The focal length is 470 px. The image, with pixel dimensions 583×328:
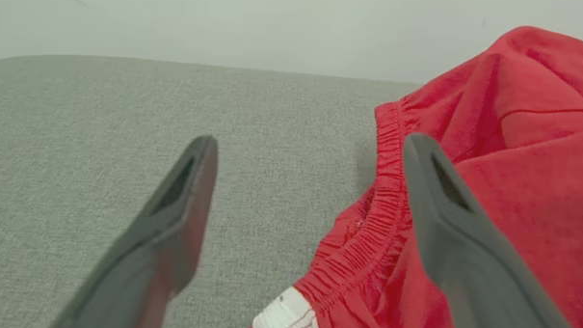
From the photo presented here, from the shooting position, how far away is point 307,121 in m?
0.352

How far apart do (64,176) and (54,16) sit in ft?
1.247

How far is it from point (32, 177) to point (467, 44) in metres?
0.513

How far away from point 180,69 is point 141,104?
0.081 metres

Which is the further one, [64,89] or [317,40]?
[317,40]

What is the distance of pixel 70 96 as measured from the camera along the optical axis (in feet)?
1.212

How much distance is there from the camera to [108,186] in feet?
0.915

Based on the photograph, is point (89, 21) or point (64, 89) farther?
point (89, 21)

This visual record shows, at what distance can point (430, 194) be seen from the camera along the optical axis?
0.086 meters

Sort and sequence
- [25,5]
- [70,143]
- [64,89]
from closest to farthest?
[70,143] < [64,89] < [25,5]

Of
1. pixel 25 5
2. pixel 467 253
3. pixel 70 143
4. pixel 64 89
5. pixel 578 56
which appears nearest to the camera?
pixel 467 253

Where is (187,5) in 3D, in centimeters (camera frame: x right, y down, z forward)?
(-12.9, -19.5, 56.3)

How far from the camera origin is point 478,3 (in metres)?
0.559

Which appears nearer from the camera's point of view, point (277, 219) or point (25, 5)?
point (277, 219)

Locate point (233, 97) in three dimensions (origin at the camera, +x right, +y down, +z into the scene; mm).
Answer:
(-48, -54, 381)

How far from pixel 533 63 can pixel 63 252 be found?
0.244 metres

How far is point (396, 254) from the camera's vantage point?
0.207m

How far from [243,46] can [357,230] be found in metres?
0.416

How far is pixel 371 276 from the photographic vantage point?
201 millimetres

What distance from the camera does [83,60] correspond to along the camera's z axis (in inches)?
17.70

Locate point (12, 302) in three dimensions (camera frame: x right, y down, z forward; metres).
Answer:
(-0.123, 0.061, 0.216)

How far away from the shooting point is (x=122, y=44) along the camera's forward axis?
59.1 centimetres
